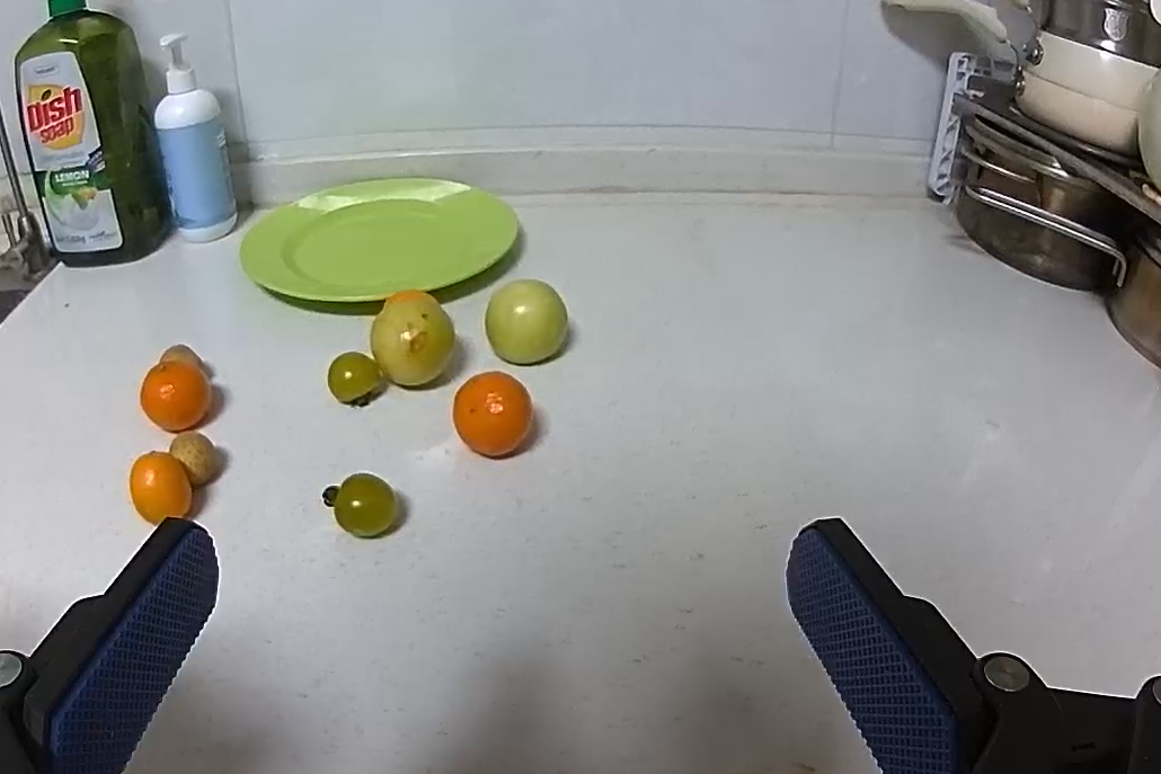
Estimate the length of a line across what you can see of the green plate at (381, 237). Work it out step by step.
Physical span ≈ 22.2 cm
Opposite edges: (245, 273), (512, 208)
Apparent span = √((512 − 245)² + (273 − 208)²) = 275 px
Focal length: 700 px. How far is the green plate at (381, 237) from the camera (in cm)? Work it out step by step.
Depth = focal length × physical span ÷ apparent span = 700 × 22.2 ÷ 275 = 56.5 cm
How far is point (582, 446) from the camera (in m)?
0.355
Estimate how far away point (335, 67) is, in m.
0.602
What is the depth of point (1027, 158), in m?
0.473
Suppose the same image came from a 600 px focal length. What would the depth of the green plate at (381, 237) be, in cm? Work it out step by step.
Depth = focal length × physical span ÷ apparent span = 600 × 22.2 ÷ 275 = 48.4 cm
